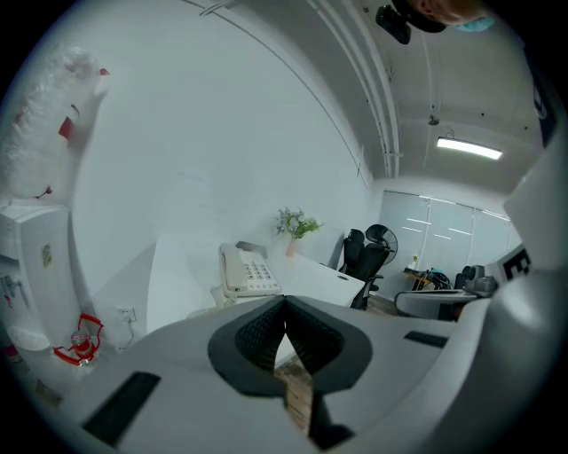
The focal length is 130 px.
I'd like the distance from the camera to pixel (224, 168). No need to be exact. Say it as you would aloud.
sixty-one centimetres
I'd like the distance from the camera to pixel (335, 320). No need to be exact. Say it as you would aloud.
six centimetres
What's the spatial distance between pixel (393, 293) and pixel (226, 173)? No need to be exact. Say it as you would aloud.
three hundred sixty-one centimetres
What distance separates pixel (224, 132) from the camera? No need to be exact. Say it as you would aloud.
fifty-six centimetres
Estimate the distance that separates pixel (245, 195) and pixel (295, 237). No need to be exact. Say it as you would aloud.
forty-two centimetres
